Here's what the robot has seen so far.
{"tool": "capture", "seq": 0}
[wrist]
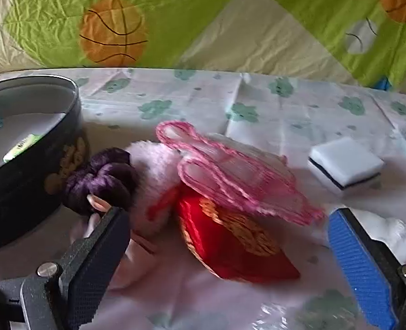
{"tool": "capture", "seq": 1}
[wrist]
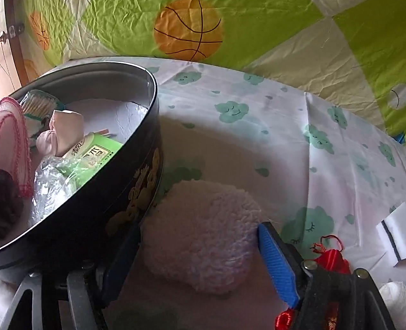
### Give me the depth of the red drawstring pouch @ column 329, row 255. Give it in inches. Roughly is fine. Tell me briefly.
Somewhere near 4 inches.

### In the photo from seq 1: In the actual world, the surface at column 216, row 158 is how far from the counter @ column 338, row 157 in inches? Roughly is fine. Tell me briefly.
About 6 inches.

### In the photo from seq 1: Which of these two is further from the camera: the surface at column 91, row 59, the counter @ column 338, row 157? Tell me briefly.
The farther one is the surface at column 91, row 59.

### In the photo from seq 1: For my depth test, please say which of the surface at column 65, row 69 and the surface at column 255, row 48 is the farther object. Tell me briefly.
The surface at column 255, row 48 is further away.

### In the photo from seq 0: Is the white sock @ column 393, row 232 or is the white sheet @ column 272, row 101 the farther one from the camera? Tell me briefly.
It's the white sheet.

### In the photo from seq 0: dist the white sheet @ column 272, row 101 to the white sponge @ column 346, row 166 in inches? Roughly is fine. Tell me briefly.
approx 8 inches

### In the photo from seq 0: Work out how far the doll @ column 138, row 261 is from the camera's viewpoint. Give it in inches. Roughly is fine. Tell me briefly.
I'd estimate 7 inches.

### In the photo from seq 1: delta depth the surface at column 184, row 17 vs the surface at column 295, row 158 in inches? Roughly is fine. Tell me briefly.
Around 4 inches deeper.

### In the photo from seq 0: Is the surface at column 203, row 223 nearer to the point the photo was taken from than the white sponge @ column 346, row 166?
yes

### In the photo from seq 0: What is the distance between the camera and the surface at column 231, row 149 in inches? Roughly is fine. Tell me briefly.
The camera is 8 inches from the surface at column 231, row 149.

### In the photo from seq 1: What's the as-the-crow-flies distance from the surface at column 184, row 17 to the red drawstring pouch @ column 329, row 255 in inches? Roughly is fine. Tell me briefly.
Close to 16 inches.

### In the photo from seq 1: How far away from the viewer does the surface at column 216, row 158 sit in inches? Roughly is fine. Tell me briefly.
The depth is 8 inches.

